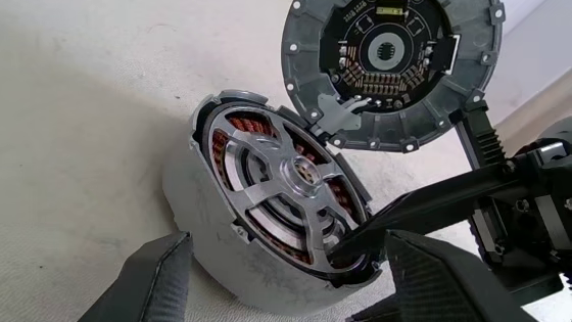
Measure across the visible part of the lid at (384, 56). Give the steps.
True size ~ 8.8 cm
Opposite edges: (282, 56), (496, 56)
Apparent size = 496 - 282 = 214 px
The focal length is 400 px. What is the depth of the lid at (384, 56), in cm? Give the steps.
Distance from the camera = focal length * true size / apparent size = 400 * 8.8 / 214 = 16.4 cm
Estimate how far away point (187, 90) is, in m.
0.207
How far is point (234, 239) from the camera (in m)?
0.131
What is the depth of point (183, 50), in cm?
22.9
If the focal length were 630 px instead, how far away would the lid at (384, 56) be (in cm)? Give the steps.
Distance from the camera = focal length * true size / apparent size = 630 * 8.8 / 214 = 25.9 cm
